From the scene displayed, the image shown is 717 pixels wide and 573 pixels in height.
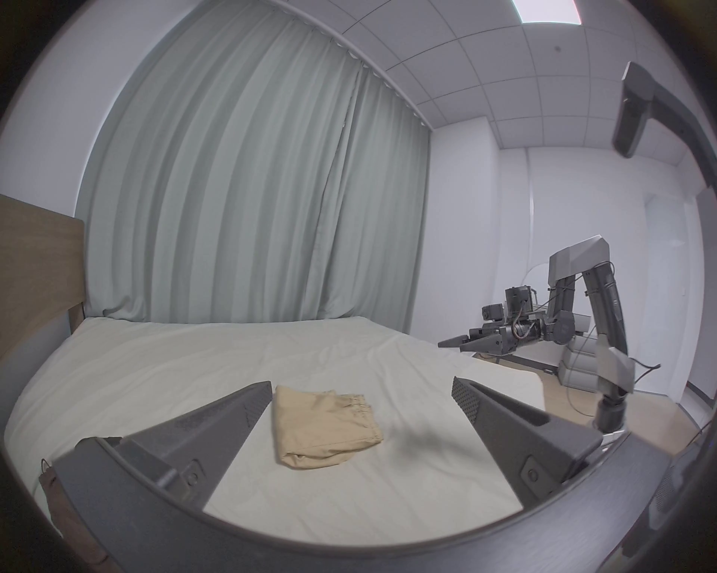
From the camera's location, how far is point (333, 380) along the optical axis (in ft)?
2.153

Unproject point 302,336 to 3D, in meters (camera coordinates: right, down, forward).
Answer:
(-0.311, 0.276, 1.046)

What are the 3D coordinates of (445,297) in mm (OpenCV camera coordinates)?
(977, 109, 2053)

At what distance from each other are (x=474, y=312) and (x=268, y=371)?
6.591ft

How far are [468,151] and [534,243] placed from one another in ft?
4.658

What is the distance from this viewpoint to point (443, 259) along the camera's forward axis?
2.072 metres

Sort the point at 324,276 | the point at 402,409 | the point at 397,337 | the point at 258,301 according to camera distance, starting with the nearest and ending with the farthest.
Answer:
the point at 402,409
the point at 258,301
the point at 397,337
the point at 324,276

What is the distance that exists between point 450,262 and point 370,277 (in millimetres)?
965

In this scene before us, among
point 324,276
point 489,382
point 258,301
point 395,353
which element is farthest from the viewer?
point 324,276

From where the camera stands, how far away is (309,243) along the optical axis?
1335 millimetres

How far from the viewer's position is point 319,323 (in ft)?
4.437

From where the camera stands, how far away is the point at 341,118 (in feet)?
4.105

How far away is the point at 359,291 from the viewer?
168.4cm

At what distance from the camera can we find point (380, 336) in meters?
1.286

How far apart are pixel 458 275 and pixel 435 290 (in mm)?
305

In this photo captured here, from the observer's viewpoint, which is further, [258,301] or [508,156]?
[508,156]

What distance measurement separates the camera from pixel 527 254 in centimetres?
196.0

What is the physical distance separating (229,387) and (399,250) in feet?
6.020

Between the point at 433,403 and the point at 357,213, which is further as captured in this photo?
the point at 357,213

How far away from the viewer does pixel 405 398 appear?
58.9 centimetres

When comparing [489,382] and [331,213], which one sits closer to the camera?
[489,382]

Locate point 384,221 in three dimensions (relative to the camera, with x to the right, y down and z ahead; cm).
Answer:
(25.1, -62.1, 176.9)

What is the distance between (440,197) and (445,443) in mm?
2383
